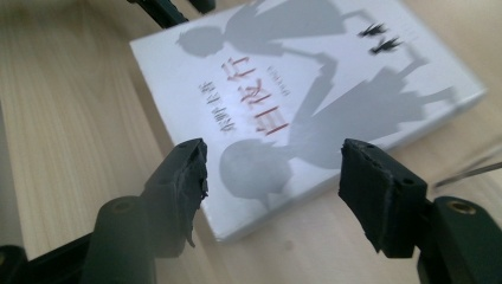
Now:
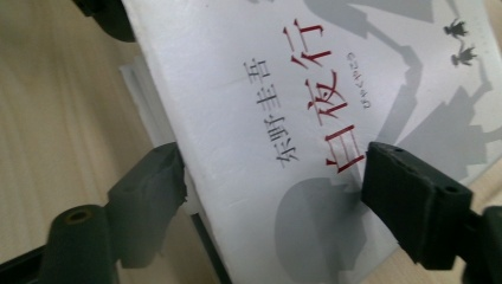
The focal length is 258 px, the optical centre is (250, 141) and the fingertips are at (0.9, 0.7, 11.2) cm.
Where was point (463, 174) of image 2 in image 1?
[395, 129]
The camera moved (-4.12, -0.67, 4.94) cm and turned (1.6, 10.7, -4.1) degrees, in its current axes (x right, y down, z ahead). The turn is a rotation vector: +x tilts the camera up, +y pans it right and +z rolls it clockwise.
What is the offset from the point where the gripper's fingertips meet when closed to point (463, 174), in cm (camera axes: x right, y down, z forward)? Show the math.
Same point in image 1: (395, 129)
Lens distortion: small
With the camera's turn undone = (395, 129) rotated by (-1.6, -10.7, 4.1) degrees = (337, 145)
Disparity in x = 337 - 463 = -126 px
Pixels from centre = 337 - 250 = 87 px
Depth = (focal length * move right - pixels from centre * move ahead) / disparity = (258 * (-4.12) - 87 * 4.94) / (-126) = (-1062.96 - 429.78) / (-126) = -1492.74 / (-126) = 11.8 cm
Right of the camera = (x - centre x) * depth / focal length = (463 - 250) * 11.8 / 258 = 9.7 cm
Down from the camera = (y - centre y) * depth / focal length = (174 - 141) * 11.8 / 258 = 1.5 cm
From the fingertips = (right, down, depth) - fingertips = (9.7, 1.5, 11.8) - (0.9, 0.7, 11.2) = (8.8, 0.8, 0.6) cm
Between the fingers? no
